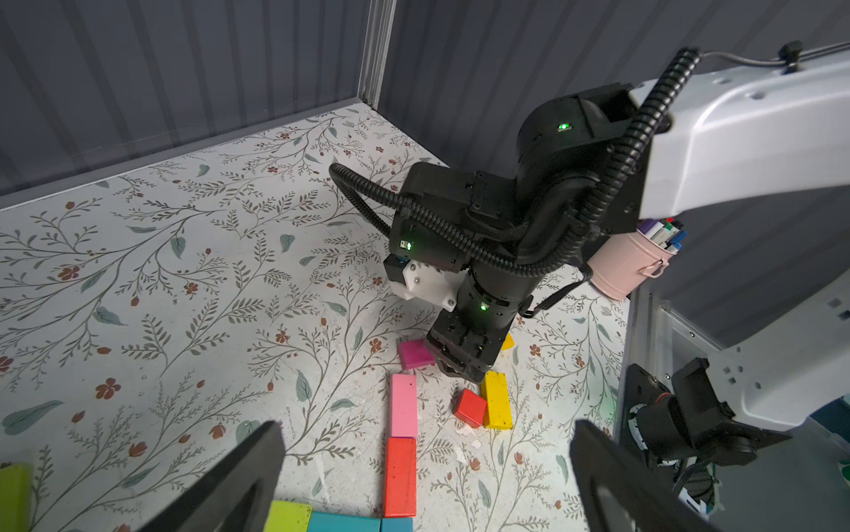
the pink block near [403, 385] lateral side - left
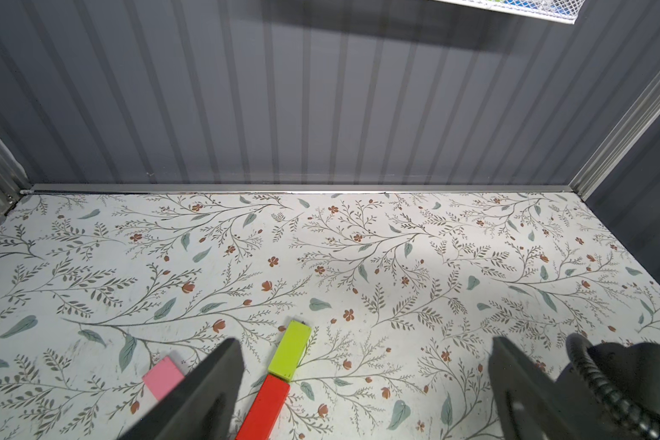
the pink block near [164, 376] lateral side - left
